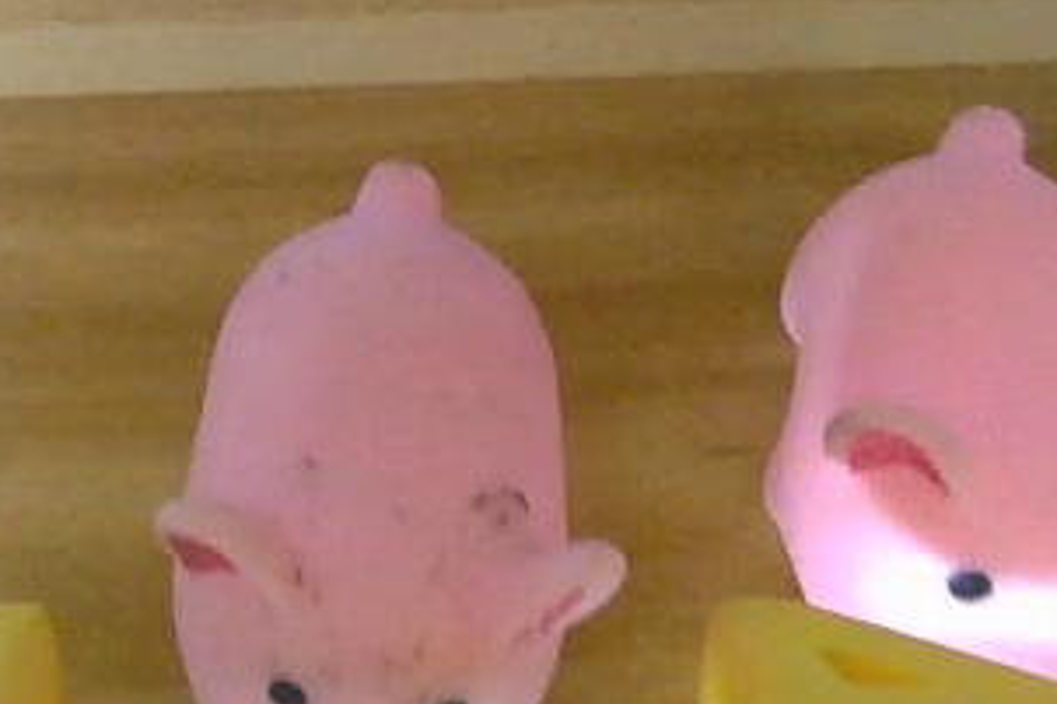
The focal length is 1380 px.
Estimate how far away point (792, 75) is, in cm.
15.3
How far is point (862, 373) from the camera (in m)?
0.111
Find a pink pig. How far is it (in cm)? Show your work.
Location: (383, 579)
Edges: (173, 583), (560, 450)
Apparent size = √((560 − 173)² + (583 − 450)²) = 409 px
Real size ≈ 3.1 cm
Distance = focal length × real size ÷ apparent size = 1380 × 3.1 ÷ 409 = 10.5 cm
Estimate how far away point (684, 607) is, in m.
0.120
